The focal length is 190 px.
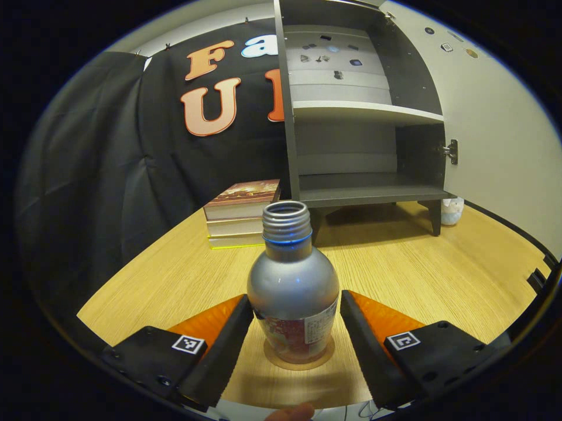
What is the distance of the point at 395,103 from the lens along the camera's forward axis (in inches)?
18.95

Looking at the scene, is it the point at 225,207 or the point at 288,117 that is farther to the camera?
the point at 225,207

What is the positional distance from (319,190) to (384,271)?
251 mm

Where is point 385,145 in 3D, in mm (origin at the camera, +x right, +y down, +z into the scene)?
(365, -268, 562)

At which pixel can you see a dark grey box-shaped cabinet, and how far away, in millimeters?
(363,146), 574 millimeters

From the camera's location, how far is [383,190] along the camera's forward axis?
1.290ft

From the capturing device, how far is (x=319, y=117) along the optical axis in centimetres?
42.3

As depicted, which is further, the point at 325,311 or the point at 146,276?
the point at 146,276

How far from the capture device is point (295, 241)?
0.330 feet

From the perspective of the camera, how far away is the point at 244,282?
0.345 metres

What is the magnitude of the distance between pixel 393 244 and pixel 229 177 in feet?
2.520

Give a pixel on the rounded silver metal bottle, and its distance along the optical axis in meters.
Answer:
(294,286), 0.099 meters

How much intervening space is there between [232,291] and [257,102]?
830mm

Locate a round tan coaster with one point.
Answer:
(299, 362)

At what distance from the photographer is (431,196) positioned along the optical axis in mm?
334

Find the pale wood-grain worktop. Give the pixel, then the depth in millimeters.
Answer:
(416, 262), 309 millimeters

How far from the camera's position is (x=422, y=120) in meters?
0.310

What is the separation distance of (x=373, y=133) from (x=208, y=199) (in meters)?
0.837

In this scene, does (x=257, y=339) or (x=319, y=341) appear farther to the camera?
(x=257, y=339)

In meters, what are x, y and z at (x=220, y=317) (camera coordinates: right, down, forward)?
(-0.042, 0.080, 0.103)

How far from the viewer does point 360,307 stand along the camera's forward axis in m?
0.109
